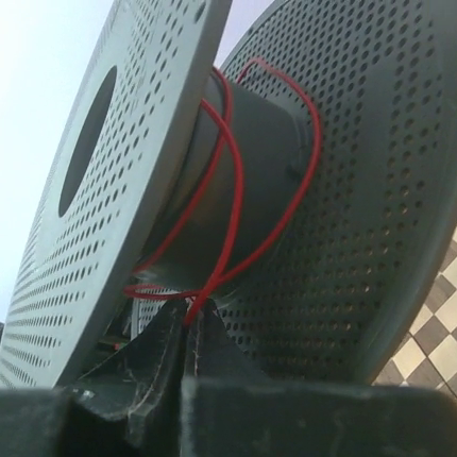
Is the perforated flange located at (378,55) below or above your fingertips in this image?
above
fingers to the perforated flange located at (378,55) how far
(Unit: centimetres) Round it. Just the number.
9
